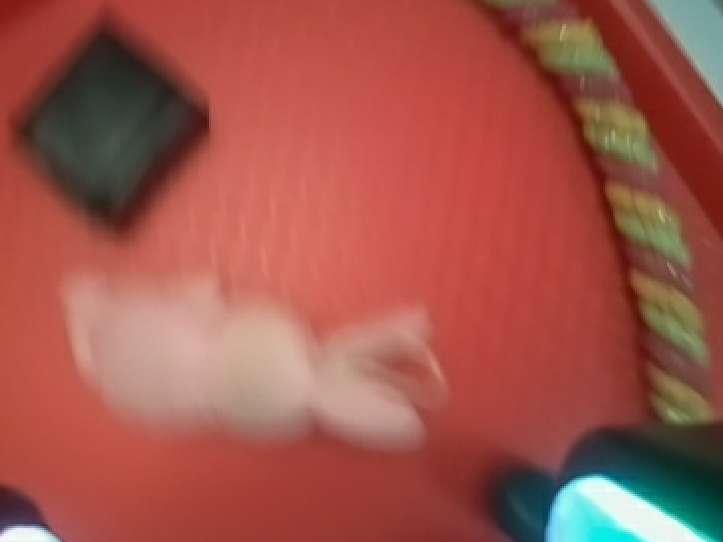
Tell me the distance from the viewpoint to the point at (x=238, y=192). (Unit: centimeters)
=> 21.2 centimeters from the camera.
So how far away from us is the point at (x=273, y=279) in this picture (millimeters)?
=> 211 millimeters or so.
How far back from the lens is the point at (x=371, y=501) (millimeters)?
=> The point at (x=371, y=501) sits about 208 millimeters away.
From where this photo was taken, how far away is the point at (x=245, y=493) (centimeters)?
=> Looks like 20.4 centimeters.
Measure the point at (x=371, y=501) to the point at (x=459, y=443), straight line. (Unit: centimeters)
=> It's about 3.4 centimeters.
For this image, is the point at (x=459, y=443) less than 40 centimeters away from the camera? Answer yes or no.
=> yes
